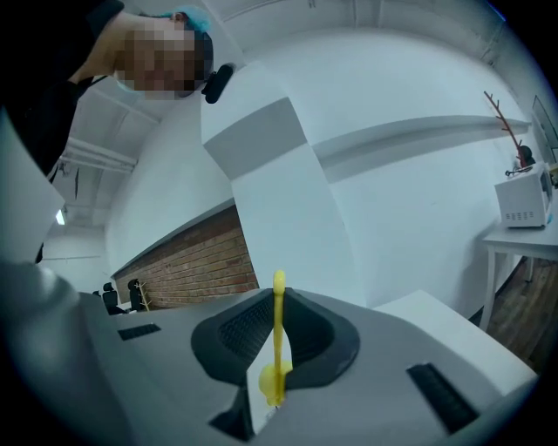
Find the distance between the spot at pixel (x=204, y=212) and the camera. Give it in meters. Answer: 0.674 meters.
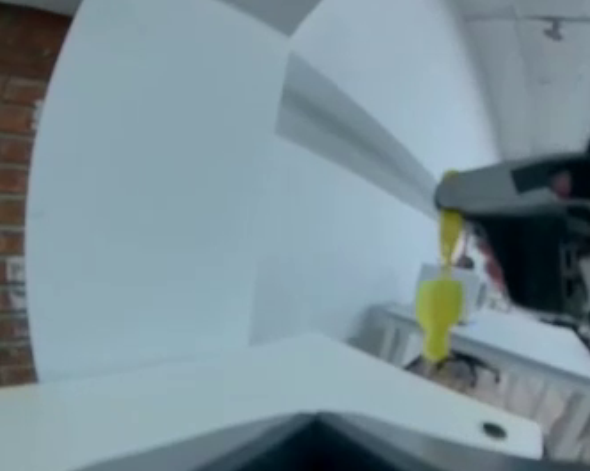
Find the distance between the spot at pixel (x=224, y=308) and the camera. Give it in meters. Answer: 0.504 meters.
